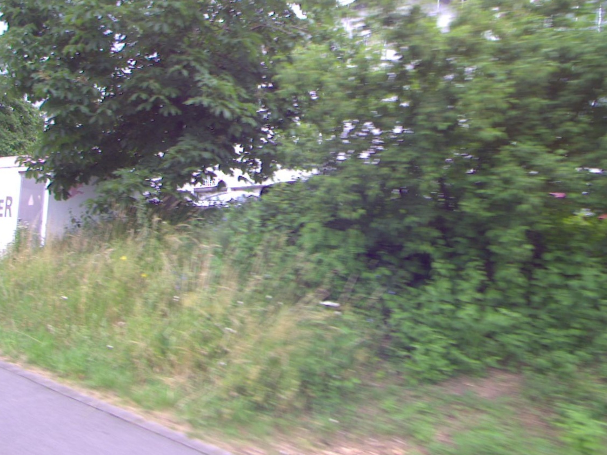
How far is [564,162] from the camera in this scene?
5305mm

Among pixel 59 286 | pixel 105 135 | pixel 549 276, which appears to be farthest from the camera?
pixel 105 135

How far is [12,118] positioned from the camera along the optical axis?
1796 centimetres

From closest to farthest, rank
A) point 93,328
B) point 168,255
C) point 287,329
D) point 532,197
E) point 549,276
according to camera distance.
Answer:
point 287,329 < point 532,197 < point 549,276 < point 93,328 < point 168,255

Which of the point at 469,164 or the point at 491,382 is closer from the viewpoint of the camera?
the point at 491,382

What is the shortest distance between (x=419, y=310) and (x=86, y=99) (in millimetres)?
5981

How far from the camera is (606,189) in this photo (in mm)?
4816

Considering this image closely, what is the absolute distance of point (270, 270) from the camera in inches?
245

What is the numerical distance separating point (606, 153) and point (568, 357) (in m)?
1.83

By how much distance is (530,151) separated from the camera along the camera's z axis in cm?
537

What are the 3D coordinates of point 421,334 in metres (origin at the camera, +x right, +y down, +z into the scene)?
(1.18, 1.04, 5.29)

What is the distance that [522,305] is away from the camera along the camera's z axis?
5.61 metres

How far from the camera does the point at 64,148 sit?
9.20 m

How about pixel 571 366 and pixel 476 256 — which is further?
pixel 476 256

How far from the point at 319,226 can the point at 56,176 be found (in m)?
6.77

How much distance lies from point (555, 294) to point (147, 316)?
3.98 m

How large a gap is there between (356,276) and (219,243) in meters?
1.99

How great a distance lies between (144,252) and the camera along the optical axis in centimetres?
759

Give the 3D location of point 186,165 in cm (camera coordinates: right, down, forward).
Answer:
(-183, -93, 848)

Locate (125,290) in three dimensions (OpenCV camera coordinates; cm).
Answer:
(-217, 75, 647)

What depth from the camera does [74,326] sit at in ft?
19.6

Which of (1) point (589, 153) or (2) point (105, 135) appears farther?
(2) point (105, 135)

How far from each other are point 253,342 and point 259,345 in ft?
1.59
